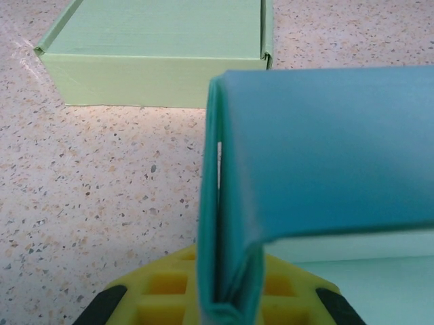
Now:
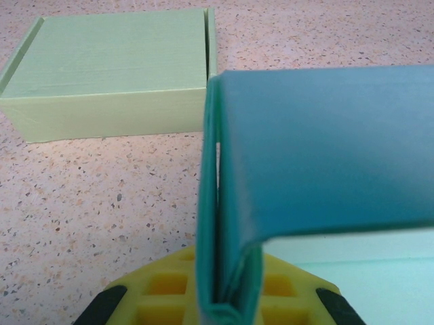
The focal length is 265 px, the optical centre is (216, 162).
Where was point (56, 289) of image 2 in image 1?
[81, 254]
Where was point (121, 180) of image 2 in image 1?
[157, 151]
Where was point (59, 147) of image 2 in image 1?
[96, 112]
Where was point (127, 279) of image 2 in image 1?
on the gripper
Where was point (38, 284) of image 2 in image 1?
[64, 247]
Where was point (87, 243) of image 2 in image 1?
[116, 211]
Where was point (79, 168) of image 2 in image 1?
[115, 134]
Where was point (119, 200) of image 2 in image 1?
[152, 171]
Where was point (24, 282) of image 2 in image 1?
[49, 243]
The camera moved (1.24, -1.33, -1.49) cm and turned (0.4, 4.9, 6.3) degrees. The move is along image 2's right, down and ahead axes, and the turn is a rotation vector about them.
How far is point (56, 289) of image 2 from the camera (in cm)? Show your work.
Same point in image 1: (81, 254)
Lens distortion: small
Without the rotation = (81, 254) rotated by (-0.4, -4.9, -6.3) degrees = (63, 277)
Parallax in y = 277 - 289 = -12 px
Pixels from centre = 277 - 162 = 115 px
Depth = (focal length * move down - pixels from centre * move ahead) / parallax = (265 * (-1.33) - 115 * (-1.49)) / (-12) = (-352.45 - (-171.35)) / (-12) = -181.1 / (-12) = 15.1 cm
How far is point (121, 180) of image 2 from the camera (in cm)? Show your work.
Same point in image 1: (157, 151)
Lens distortion: small
Without the rotation = (157, 151) rotated by (-0.4, -4.9, -6.3) degrees = (132, 161)
Parallax in y = 161 - 180 = -19 px
Pixels from centre = 161 - 162 = -1 px
Depth = (focal length * move down - pixels from centre * move ahead) / parallax = (265 * (-1.33) - (-1) * (-1.49)) / (-19) = (-352.45 - 1.49) / (-19) = -353.94 / (-19) = 18.6 cm
